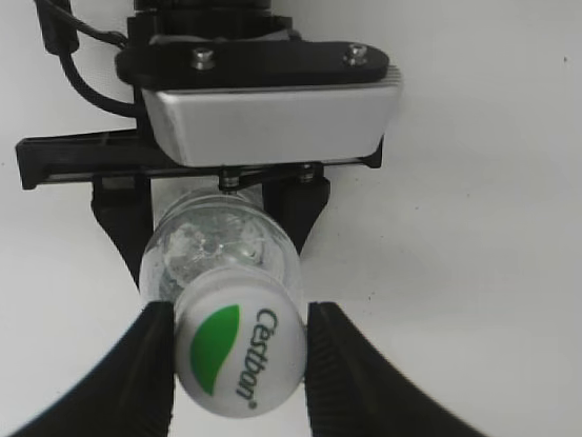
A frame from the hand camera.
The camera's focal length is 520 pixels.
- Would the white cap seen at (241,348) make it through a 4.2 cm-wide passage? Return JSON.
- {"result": true}
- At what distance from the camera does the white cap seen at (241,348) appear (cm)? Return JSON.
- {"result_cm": 11.1}
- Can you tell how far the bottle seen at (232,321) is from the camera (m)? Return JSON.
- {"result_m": 0.110}
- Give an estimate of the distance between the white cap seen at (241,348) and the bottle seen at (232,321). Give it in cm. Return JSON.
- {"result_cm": 0.6}
